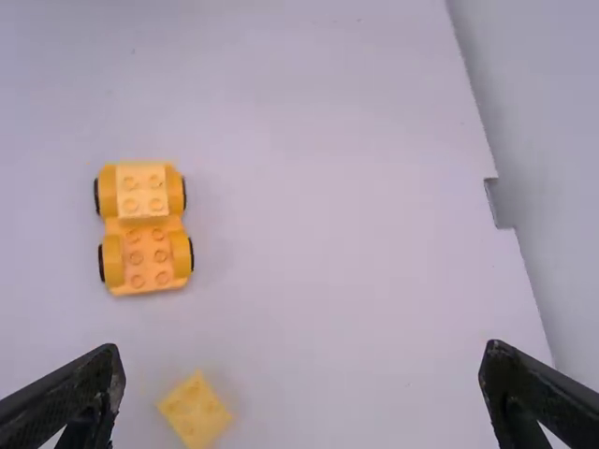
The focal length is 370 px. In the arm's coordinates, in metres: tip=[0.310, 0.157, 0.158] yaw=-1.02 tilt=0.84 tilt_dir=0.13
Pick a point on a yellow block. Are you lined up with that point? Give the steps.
Yellow block: at (195, 409)
Where the gripper would land if lowered vertically: (192, 347)
Gap right in the picture ≈ 0.001 m
Gap up in the picture ≈ -0.040 m
Picture right, in the arm's axes = (cos(yaw), sin(yaw)) = (cos(-1.02), sin(-1.02)) = (0.523, -0.852)
Picture up, in the arm's axes = (-sin(yaw), cos(yaw)) = (0.852, 0.523)
Move = gap right × picture right + gap up × picture up = 0.001 × (0.523, -0.852) + (-0.040) × (0.852, 0.523) = (-0.034, -0.022) m
New position = tip + move = (0.310, 0.157) + (-0.034, -0.022) = (0.276, 0.135) m
Length of the move = √((-0.034)² + (-0.022)²) = 0.040 m
Lined up (within 0.02 m)? 0.040 ≥ 0.02, so no
